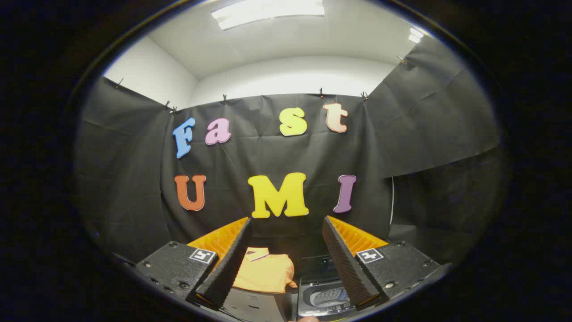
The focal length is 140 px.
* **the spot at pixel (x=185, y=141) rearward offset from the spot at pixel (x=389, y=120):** 19 centimeters
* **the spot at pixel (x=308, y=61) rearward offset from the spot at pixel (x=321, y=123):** 33 centimeters
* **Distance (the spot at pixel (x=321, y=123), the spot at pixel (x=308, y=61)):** 108 centimeters
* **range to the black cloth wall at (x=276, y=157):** 87 centimeters
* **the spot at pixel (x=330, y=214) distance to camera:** 83 centimeters
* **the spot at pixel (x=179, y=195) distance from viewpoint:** 82 centimeters
